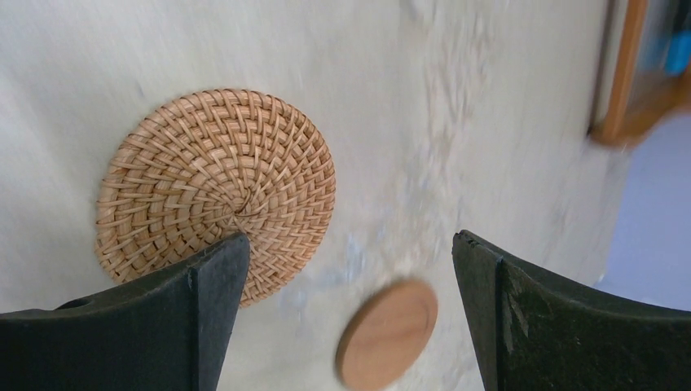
Operator: The spot at pixel (230,151) — depth?
Robot: 13.9 centimeters.
Operator: What distance is the spot at pixel (22,140) from the camera at?
Robot: 10.5 centimeters.
Operator: So is the spot at pixel (55,54) further from the camera than 20 centimeters, would you say?
Robot: No.
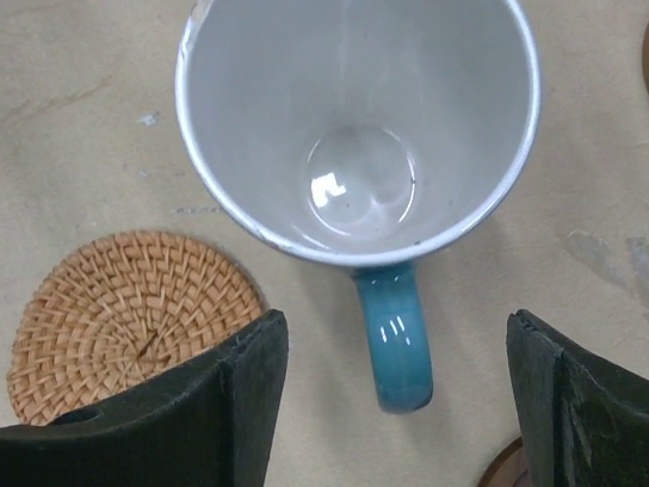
Operator: The spot at pixel (141,378) — depth?
Robot: 21.0 centimeters.
Operator: What distance is the spot at pixel (384,341) from the camera at?
Robot: 12.5 centimeters.
Operator: So is the spot at pixel (196,60) further from the camera than 30 centimeters, would you say?
Robot: No.
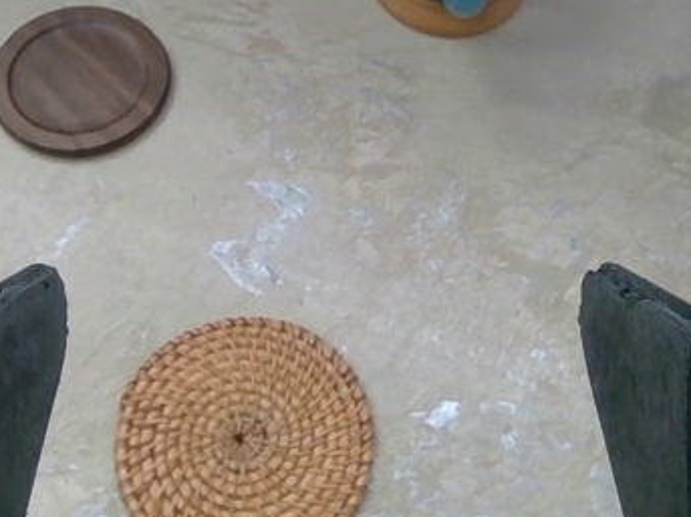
Operator: The spot at pixel (546,214) — depth?
Robot: 42.7 centimeters.
Operator: What distance is the spot at pixel (633,151) from the camera at?
Robot: 44.5 centimeters.
Operator: So is the spot at pixel (395,369) further from the camera than 20 centimeters, would you say?
Robot: Yes.
